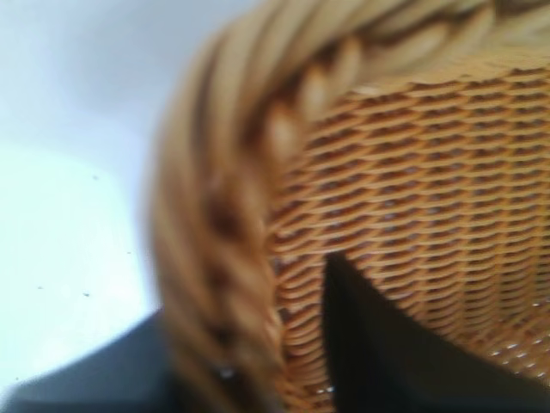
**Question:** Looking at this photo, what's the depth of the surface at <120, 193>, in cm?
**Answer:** 14.5 centimeters

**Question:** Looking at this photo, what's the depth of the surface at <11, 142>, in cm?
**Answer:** 12.9 centimeters

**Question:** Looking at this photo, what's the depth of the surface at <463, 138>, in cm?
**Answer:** 18.2 centimeters

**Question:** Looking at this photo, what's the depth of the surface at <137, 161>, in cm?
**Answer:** 14.4 centimeters

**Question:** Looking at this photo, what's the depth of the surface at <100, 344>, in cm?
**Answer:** 7.5 centimeters

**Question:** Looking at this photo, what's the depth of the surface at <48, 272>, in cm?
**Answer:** 14.6 centimeters

